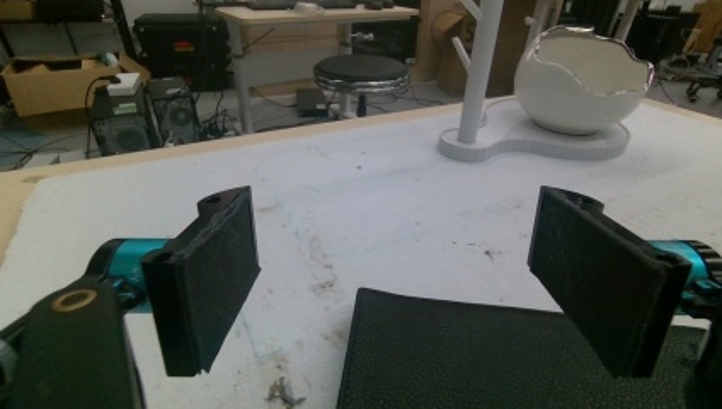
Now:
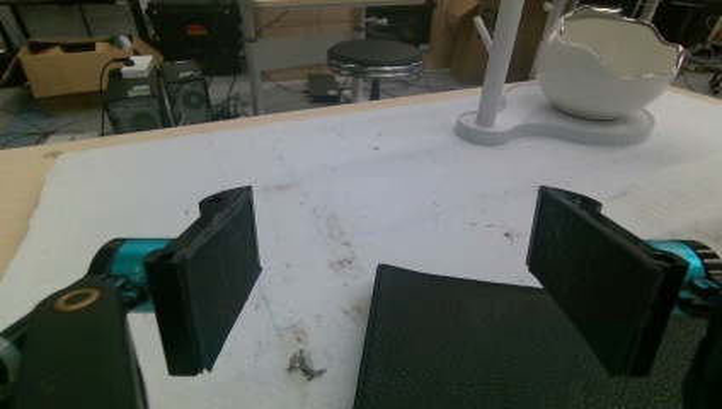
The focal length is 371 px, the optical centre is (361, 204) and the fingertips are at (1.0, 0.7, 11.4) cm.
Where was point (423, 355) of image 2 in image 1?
[401, 381]
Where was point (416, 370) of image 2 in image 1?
[394, 396]
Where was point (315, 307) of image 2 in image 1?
[296, 333]
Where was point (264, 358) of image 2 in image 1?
[244, 388]
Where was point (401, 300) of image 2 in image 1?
[380, 324]
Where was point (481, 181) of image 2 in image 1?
[462, 199]
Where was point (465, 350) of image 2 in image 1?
[444, 374]
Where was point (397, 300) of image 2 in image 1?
[377, 325]
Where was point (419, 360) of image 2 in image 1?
[398, 386]
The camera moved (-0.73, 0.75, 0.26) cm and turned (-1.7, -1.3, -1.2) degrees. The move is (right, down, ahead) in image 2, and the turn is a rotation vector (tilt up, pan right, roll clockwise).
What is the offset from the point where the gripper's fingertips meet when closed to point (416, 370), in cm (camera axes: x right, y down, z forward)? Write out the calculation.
Same point in image 1: (394, 396)
Lens distortion: small
With the camera's turn undone = (394, 396) rotated by (1.7, 1.3, 1.2) degrees = (398, 383)
Disparity in x = 398 - 416 = -18 px
Pixels from centre = 398 - 361 = 37 px
Depth = (focal length · move right - pixels from centre · move ahead) / disparity = (371 · (-0.73) - 37 · 0.26) / (-18) = (-270.83 - 9.62) / (-18) = -280.45 / (-18) = 15.6 cm
Right of the camera = (x - centre x) · depth / focal length = (416 - 361) · 15.6 / 371 = 2.3 cm
Down from the camera = (y - centre y) · depth / focal length = (370 - 204) · 15.6 / 371 = 7.0 cm
From the fingertips = (right, down, depth) - fingertips = (2.3, 7.0, 15.6) - (1.0, 0.7, 11.4) = (1.3, 6.3, 4.2) cm
Between the fingers? no
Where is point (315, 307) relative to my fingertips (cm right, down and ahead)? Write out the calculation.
Same point in image 1: (296, 333)
Lens distortion: small
With the camera's turn undone = (296, 333) rotated by (1.7, 1.3, 1.2) degrees = (303, 319)
Disparity in x = 303 - 315 = -12 px
Pixels from centre = 303 - 361 = -58 px
Depth = (focal length · move right - pixels from centre · move ahead) / disparity = (371 · (-0.73) - (-58) · 0.26) / (-12) = (-270.83 - (-15.08)) / (-12) = -255.75 / (-12) = 21.3 cm
Right of the camera = (x - centre x) · depth / focal length = (315 - 361) · 21.3 / 371 = -2.6 cm
Down from the camera = (y - centre y) · depth / focal length = (307 - 204) · 21.3 / 371 = 5.9 cm
From the fingertips = (right, down, depth) - fingertips = (-2.6, 5.9, 21.3) - (1.0, 0.7, 11.4) = (-3.6, 5.2, 9.9) cm
Between the fingers? no
